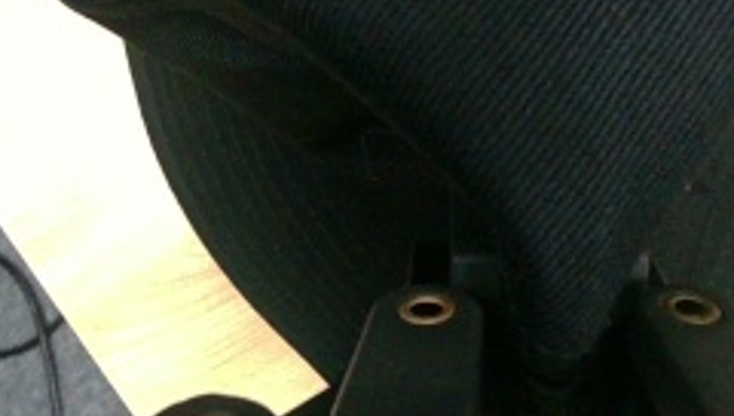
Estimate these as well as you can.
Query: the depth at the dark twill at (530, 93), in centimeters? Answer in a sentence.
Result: The dark twill at (530, 93) lies at roughly 6.7 cm from the camera.
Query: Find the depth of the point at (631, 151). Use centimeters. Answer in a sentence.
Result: Relative to the camera, the point at (631, 151) sits at a depth of 6.7 cm.
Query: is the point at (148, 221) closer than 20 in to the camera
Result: yes
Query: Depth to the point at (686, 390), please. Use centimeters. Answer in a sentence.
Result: The camera sees the point at (686, 390) at a depth of 6.1 cm.
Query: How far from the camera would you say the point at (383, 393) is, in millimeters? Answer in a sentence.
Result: In this image, the depth of the point at (383, 393) is roughly 64 mm.
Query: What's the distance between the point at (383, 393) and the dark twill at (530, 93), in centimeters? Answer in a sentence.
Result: The vector from the point at (383, 393) to the dark twill at (530, 93) has a length of 3.3 cm.
